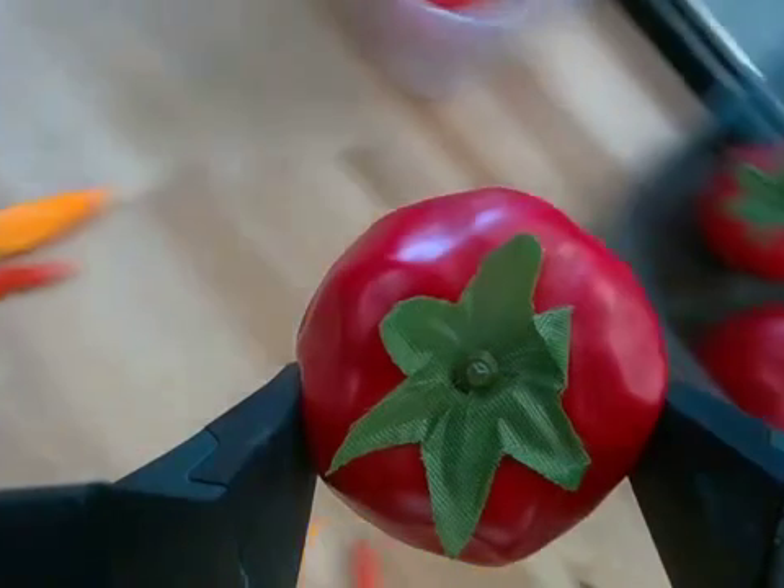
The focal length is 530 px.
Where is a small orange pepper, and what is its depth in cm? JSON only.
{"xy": [4, 234], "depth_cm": 22.9}
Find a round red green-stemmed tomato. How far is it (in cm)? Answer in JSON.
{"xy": [482, 356], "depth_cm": 7.5}
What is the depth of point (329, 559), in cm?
24.3
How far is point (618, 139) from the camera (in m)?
0.289
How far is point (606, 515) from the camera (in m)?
0.265
